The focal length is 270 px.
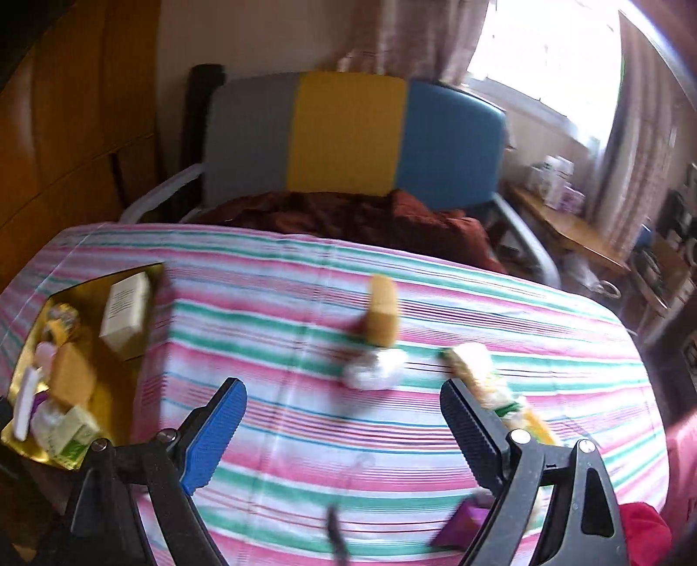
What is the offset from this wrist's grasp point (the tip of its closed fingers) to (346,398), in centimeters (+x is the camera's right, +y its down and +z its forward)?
(0.3, 5.9, 13.1)

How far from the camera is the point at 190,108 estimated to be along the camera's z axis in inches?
30.99

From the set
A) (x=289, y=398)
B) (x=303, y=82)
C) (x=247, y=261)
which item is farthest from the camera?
(x=303, y=82)

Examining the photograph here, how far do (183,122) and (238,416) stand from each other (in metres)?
1.316

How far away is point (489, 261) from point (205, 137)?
1.072 metres

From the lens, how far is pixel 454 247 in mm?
487

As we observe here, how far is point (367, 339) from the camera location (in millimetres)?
313

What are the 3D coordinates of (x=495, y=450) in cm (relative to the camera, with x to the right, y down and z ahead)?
(4.7, 4.5, 6.3)

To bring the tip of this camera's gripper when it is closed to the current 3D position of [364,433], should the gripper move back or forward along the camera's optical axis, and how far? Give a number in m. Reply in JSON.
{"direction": "forward", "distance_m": 0.104}

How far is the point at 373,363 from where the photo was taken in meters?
0.257

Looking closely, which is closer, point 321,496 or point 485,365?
point 321,496

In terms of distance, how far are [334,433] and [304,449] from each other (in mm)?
33

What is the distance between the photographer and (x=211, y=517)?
152mm

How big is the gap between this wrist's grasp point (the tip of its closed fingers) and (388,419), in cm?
14.8

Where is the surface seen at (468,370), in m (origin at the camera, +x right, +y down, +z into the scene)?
(0.145, 0.076, 0.277)

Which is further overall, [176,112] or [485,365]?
[176,112]

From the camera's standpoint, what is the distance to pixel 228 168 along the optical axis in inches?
34.51

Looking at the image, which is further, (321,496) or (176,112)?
(176,112)

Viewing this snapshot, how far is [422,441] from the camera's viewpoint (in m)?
0.231

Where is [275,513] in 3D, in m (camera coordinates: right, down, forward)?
(-0.055, 0.175, 0.168)

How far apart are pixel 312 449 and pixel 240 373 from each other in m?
0.111

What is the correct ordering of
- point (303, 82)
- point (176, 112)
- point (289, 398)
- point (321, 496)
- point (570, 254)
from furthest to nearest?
point (176, 112) > point (570, 254) > point (303, 82) > point (289, 398) > point (321, 496)

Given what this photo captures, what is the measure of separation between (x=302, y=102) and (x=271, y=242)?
0.660 meters

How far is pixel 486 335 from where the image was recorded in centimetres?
34.0

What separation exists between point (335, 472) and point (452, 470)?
0.114 metres

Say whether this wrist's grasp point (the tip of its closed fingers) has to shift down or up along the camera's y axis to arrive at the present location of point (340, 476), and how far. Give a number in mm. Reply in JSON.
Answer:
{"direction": "down", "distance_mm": 115}

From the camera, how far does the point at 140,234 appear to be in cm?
45.6
